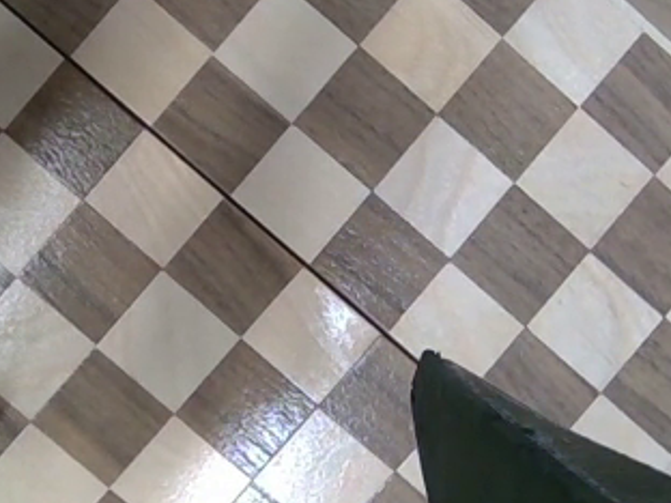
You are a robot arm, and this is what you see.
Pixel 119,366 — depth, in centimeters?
24.1 cm.
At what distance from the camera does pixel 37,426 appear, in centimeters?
23.7 cm.
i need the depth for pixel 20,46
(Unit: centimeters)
23.3 cm.
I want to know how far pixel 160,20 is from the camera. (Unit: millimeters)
240 mm.
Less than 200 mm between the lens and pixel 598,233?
No.
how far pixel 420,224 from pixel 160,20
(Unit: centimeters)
9.6 cm.
